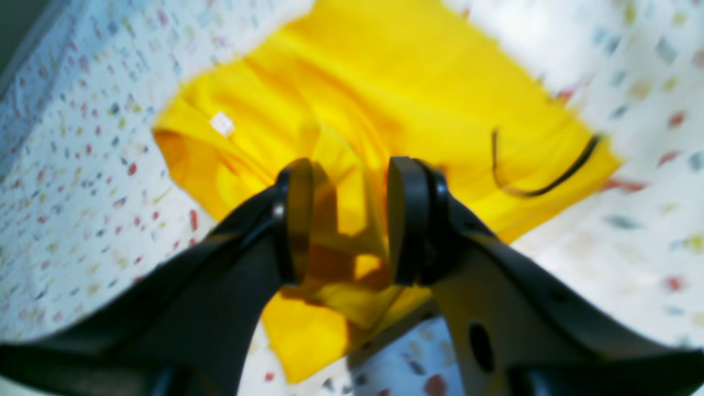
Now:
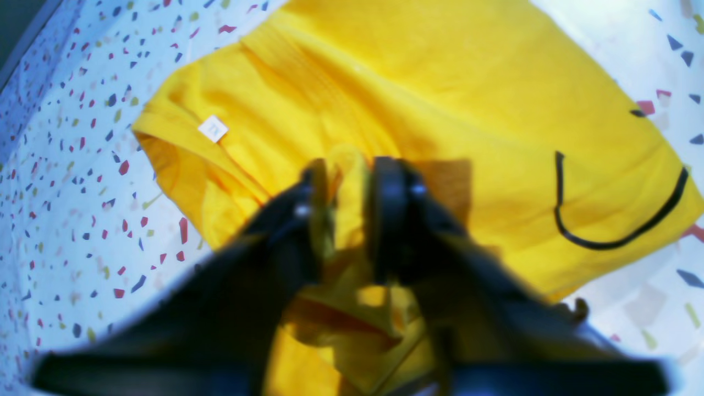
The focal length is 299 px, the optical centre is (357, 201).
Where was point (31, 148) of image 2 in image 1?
[35, 158]
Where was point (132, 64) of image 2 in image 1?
[131, 74]
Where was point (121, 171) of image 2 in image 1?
[129, 172]
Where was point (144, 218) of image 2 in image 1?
[155, 212]
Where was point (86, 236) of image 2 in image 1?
[99, 234]
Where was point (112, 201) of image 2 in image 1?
[123, 200]
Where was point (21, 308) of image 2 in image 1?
[35, 307]
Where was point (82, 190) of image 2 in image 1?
[92, 192]
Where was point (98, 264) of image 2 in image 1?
[113, 257]
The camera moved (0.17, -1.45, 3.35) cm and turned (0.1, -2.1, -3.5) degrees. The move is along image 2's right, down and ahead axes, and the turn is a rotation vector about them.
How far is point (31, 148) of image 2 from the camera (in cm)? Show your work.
Match in image 1: (35, 158)
Lens distortion: too large to triangulate
Depth by eye ≈ 34.4 cm
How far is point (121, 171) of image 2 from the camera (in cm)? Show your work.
Match in image 1: (129, 172)
Lens distortion: small
With the camera's turn undone = (129, 172) rotated by (-0.1, 2.1, 3.5) degrees = (148, 160)
Parallax in x = 148 - 121 = 27 px
Pixels from centre = 148 - 357 = -209 px
Depth = (focal length · move right - pixels from centre · move ahead) / parallax = (299 · 0.17 - (-209) · 3.35) / 27 = (50.83 - (-700.15)) / 27 = 750.98 / 27 = 27.8 cm
